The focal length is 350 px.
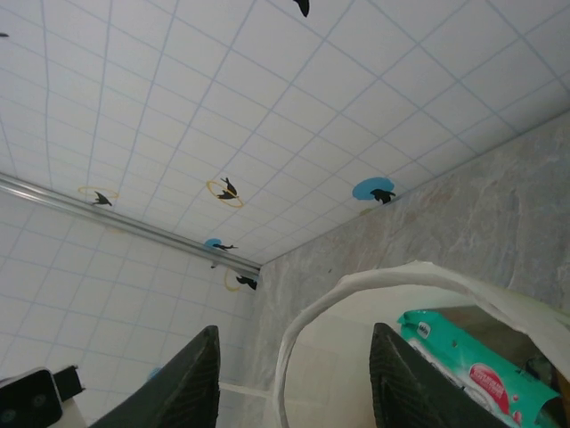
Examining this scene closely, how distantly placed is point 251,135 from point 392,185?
0.27m

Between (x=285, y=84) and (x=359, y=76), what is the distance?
0.329 ft

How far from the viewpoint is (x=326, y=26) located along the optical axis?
0.40 m

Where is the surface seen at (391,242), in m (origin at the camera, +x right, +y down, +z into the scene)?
(0.177, 0.047, 0.599)

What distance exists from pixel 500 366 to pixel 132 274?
0.93 m

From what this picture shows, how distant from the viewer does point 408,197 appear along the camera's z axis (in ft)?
1.98

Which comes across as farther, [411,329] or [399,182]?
[399,182]

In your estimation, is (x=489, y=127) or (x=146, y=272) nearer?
(x=489, y=127)

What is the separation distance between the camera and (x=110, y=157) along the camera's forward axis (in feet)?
2.33

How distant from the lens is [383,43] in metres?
0.40

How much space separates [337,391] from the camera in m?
0.26

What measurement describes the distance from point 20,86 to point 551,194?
787 millimetres

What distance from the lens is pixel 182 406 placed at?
65 millimetres

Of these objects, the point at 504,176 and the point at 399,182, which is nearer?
the point at 504,176

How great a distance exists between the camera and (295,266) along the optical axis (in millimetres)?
878

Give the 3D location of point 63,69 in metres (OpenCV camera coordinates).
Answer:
(-0.341, -0.219, 0.522)

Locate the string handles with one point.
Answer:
[248,390]

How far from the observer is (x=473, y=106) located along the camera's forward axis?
17.92 inches
